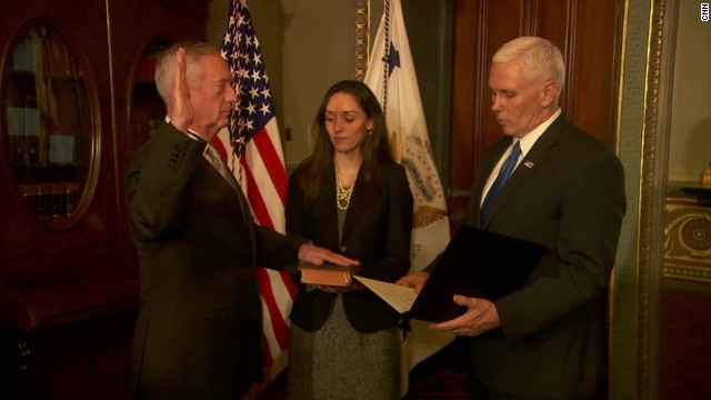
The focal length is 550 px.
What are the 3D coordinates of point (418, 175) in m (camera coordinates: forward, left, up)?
(2.60, -0.30, 0.12)

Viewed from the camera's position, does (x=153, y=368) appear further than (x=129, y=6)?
No

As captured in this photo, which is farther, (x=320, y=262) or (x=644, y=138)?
(x=644, y=138)

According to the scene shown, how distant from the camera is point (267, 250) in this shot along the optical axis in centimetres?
174

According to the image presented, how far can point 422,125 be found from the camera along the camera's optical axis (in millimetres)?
2623

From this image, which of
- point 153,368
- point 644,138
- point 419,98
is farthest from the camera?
point 419,98

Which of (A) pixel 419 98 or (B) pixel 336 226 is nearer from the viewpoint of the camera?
(B) pixel 336 226

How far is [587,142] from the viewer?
1.30 meters

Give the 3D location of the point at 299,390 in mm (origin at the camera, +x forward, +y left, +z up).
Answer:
(1855, 189, -641)

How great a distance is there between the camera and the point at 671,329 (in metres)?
2.30

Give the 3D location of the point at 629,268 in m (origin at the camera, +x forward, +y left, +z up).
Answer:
(2.29, -1.14, -0.28)

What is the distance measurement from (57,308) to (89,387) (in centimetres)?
40

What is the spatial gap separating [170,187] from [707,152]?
2141 mm

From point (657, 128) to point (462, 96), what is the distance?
3.51 feet

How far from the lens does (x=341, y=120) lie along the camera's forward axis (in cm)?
187

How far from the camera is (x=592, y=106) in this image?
264 cm

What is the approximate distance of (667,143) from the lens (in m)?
2.20

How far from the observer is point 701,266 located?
87.8 inches

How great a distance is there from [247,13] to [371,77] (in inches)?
25.4

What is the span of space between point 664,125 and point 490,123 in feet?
3.01

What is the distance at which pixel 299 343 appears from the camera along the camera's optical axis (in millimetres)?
1838

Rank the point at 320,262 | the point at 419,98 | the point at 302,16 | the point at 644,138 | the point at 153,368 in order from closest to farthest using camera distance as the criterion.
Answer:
the point at 153,368, the point at 320,262, the point at 644,138, the point at 419,98, the point at 302,16

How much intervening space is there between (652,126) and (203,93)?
1785 mm
